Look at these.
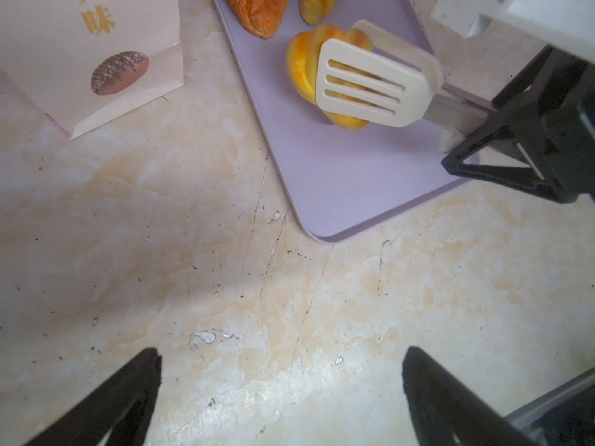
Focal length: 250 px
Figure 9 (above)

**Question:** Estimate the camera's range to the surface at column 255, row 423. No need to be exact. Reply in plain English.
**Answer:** Around 209 mm.

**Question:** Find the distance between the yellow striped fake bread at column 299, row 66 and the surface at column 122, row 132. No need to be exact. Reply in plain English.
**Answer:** They're about 164 mm apart.

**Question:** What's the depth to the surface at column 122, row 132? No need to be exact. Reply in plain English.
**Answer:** Looks like 213 mm.

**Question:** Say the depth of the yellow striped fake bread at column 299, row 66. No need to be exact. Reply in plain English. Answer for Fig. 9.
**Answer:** That's 216 mm.

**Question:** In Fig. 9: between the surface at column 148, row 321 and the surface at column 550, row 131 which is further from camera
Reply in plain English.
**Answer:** The surface at column 148, row 321 is the farther one.

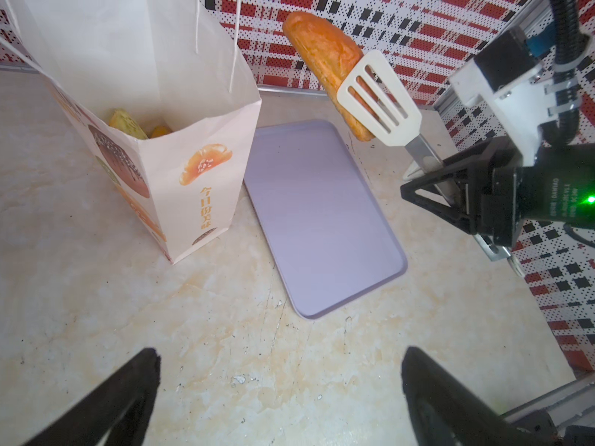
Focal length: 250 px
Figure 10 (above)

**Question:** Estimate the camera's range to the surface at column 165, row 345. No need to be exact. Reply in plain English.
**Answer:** It's about 348 mm away.

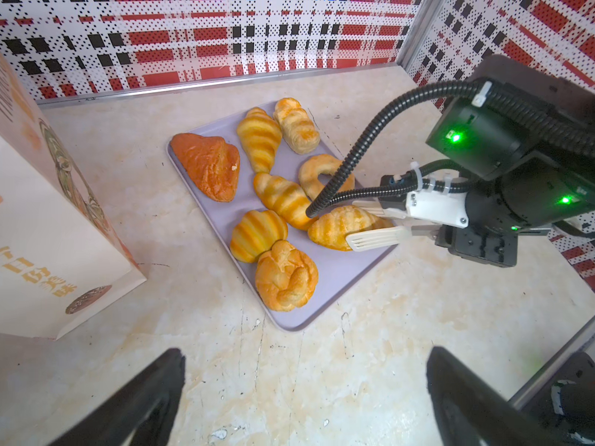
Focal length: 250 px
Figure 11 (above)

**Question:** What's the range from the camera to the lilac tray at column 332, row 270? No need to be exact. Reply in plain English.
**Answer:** That's 400 mm.

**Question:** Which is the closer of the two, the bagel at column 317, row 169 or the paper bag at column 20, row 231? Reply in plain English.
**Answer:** the paper bag

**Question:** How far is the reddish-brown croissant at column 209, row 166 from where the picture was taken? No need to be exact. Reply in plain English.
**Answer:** It's roughly 399 mm from the lens.

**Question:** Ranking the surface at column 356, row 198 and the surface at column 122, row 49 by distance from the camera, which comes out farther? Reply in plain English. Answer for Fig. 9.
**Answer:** The surface at column 356, row 198 lies farther out.

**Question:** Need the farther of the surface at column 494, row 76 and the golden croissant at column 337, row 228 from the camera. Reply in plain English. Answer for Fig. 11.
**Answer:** The golden croissant at column 337, row 228 is the more distant one.

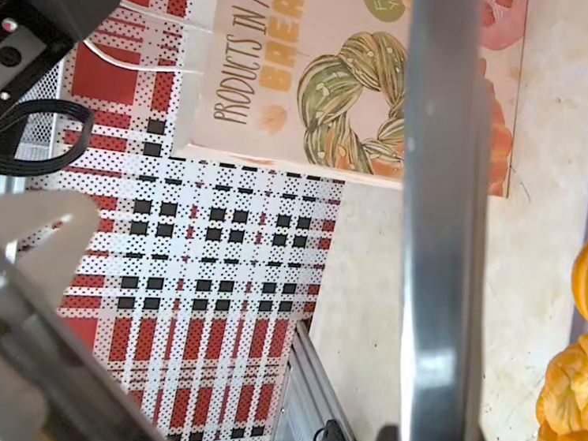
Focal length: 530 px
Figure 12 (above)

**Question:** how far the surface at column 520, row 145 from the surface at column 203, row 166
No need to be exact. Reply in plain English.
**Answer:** It comes to 512 mm.

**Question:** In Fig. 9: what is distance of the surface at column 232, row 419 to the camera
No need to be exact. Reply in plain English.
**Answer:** About 204 mm from the camera.

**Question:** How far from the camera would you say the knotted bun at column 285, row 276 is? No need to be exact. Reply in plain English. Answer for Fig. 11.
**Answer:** Around 335 mm.

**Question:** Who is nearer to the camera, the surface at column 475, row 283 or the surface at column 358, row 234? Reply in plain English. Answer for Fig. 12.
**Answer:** Pretty sure it's the surface at column 475, row 283.

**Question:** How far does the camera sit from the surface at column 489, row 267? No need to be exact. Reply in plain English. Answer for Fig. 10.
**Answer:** Roughly 617 mm.

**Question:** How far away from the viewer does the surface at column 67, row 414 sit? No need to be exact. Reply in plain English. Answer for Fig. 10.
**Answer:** The camera is 63 mm from the surface at column 67, row 414.

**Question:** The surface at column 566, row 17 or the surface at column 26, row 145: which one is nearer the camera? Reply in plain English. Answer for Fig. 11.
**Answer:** The surface at column 26, row 145 is in front.

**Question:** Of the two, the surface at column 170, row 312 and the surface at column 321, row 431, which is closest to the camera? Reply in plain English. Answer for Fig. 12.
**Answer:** The surface at column 321, row 431 is closest.

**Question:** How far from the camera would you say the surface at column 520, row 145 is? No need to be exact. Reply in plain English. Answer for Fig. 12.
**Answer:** Roughly 432 mm.

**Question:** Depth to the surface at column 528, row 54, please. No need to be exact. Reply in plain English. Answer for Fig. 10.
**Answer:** About 188 mm from the camera.

